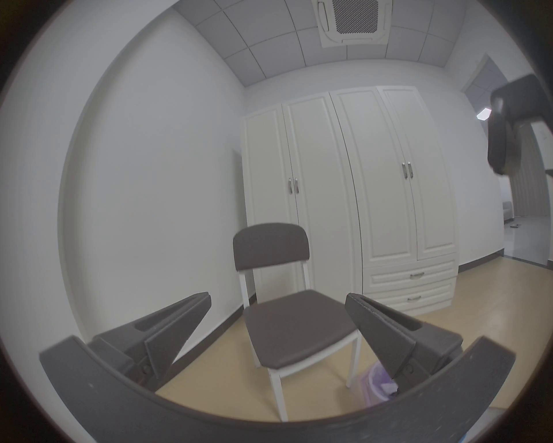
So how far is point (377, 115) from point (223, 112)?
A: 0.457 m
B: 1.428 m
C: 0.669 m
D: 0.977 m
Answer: B
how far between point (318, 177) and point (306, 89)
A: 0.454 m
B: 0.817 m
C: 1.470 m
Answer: C
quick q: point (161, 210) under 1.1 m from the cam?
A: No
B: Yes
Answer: B
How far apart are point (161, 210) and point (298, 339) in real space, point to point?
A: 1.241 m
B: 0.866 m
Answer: B
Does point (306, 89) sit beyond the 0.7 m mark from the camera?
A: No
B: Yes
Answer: B
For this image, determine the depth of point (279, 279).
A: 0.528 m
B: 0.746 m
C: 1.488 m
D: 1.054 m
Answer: D
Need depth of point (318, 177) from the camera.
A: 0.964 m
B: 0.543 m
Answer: A
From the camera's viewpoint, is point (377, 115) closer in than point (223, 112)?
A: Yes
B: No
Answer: A
